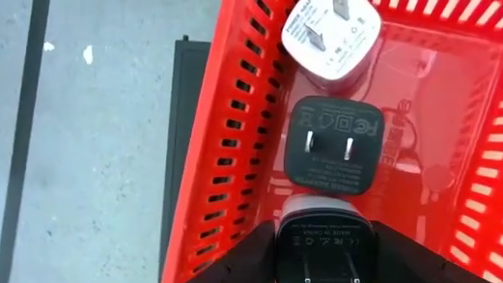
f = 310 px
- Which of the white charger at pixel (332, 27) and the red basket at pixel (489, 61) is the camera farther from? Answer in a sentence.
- Comparing the red basket at pixel (489, 61) and the white charger at pixel (332, 27), the more distant object is the red basket.
